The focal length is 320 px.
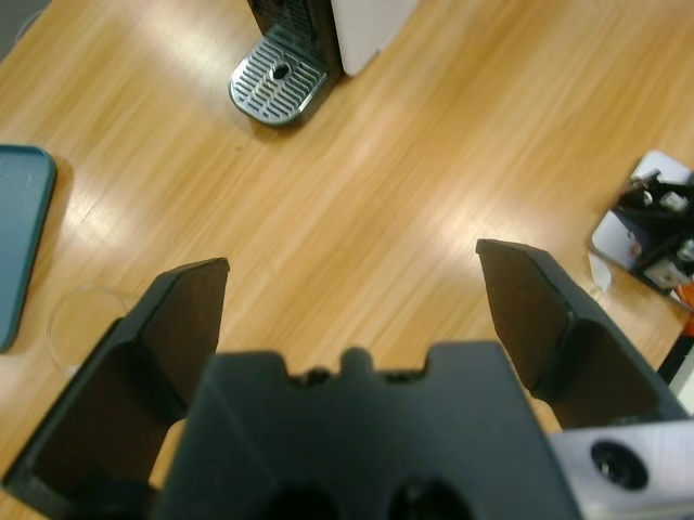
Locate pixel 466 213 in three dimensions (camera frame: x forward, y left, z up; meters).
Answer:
(0.304, -0.106, 0.063)

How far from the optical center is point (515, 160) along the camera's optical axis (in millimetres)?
305

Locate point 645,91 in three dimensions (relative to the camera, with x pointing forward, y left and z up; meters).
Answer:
(0.301, -0.282, 0.183)

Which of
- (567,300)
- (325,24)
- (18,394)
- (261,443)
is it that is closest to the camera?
(261,443)

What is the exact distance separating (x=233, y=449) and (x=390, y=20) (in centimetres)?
39.0

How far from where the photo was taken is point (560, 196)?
29.7 centimetres

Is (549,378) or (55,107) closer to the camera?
(549,378)

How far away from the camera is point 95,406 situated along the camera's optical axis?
0.06 metres

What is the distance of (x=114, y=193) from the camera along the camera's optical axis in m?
0.34

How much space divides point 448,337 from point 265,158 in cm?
25.4

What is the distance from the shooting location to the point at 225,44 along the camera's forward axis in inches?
13.93

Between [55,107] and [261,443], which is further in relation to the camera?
[55,107]

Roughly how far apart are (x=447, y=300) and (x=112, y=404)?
266mm

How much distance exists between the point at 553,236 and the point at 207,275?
0.981 ft

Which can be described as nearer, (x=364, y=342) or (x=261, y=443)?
(x=261, y=443)

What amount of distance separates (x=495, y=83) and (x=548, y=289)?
0.32 m

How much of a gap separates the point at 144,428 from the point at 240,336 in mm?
242

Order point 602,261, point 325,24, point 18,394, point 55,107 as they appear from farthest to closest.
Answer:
point 55,107 > point 18,394 > point 602,261 > point 325,24

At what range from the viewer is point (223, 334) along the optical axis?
0.31 meters

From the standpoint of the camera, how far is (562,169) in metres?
0.30

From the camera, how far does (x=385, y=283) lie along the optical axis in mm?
303

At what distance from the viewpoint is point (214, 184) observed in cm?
33.4

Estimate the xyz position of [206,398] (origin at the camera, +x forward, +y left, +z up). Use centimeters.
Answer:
(5.1, 2.3, -1.9)
